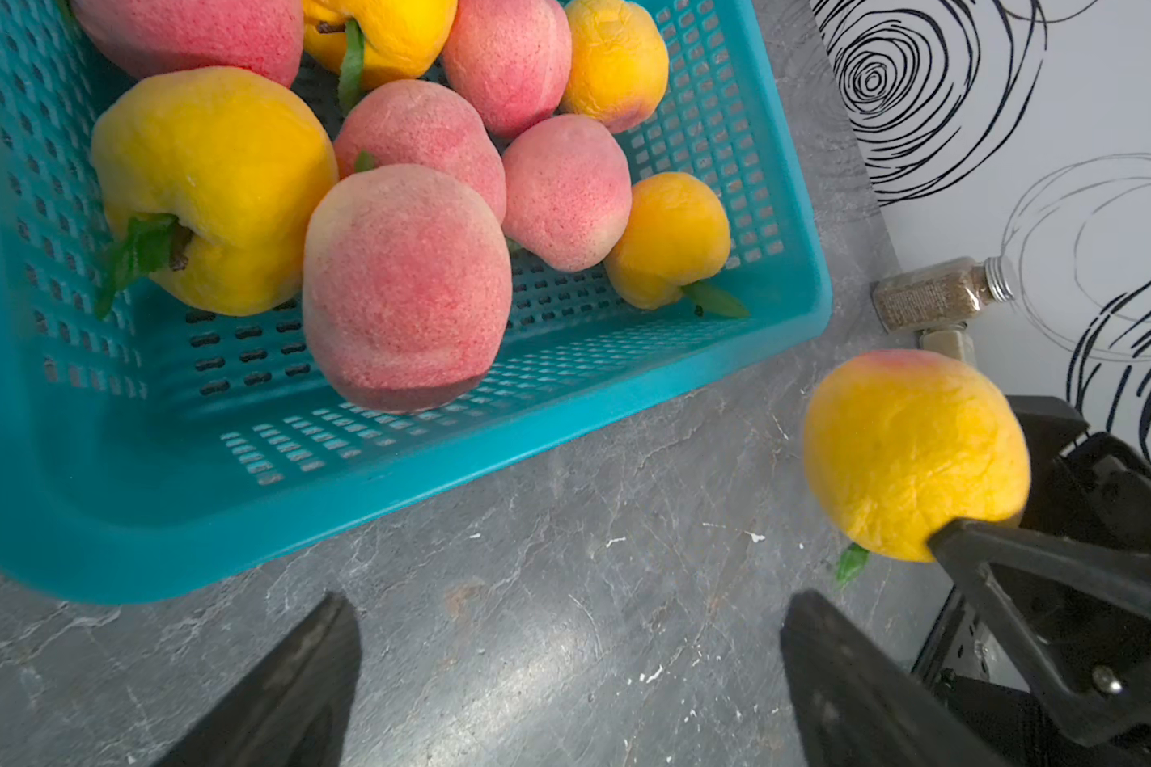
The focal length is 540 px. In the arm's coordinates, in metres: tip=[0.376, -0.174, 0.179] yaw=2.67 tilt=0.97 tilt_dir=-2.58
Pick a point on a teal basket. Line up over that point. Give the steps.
Teal basket: pixel (75, 449)
Going straight down, the gripper lands at: (319, 548)
Gap right in the picture ≈ -0.078 m
Gap up in the picture ≈ 0.029 m
Picture right, in the arm's axes = (cos(yaw), sin(yaw)) = (cos(2.67), sin(2.67)) = (-0.891, 0.454)
Picture up, in the arm's axes = (-sin(yaw), cos(yaw)) = (-0.454, -0.891)
Move = gap right × picture right + gap up × picture up = -0.078 × (-0.891, 0.454) + 0.029 × (-0.454, -0.891) = (0.056, -0.061) m
New position = tip + move = (0.376, -0.174) + (0.056, -0.061) = (0.432, -0.235) m
Distance to move = √(0.056² + (-0.061)²) = 0.083 m
Lined up before the move (within 0.02 m)? 0.083 ≥ 0.02, so no
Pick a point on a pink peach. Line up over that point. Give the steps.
Pink peach: pixel (415, 123)
Going straight down, the gripper lands at: (319, 548)
Gap right in the picture ≈ -0.001 m
Gap up in the picture ≈ 0.156 m
Picture right, in the arm's axes = (cos(yaw), sin(yaw)) = (cos(2.67), sin(2.67)) = (-0.891, 0.454)
Picture up, in the arm's axes = (-sin(yaw), cos(yaw)) = (-0.454, -0.891)
Move = gap right × picture right + gap up × picture up = -0.001 × (-0.891, 0.454) + 0.156 × (-0.454, -0.891) = (-0.070, -0.139) m
New position = tip + move = (0.376, -0.174) + (-0.070, -0.139) = (0.306, -0.313) m
Distance to move = √((-0.070)² + (-0.139)²) = 0.156 m
Lined up before the move (within 0.02 m)? 0.156 ≥ 0.02, so no
